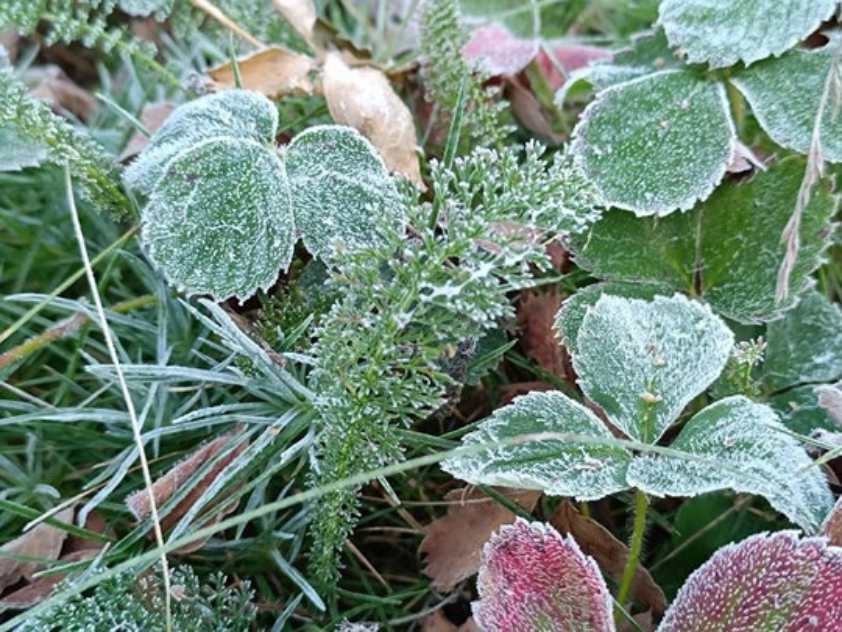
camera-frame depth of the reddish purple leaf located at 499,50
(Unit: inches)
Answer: 15.6 in
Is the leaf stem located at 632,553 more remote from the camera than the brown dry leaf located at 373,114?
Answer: No
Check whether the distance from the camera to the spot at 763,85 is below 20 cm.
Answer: No
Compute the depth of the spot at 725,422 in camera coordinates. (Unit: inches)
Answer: 11.7 in
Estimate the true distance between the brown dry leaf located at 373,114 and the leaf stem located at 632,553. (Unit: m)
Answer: 0.131 m
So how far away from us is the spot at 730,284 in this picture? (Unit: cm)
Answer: 33.5 cm
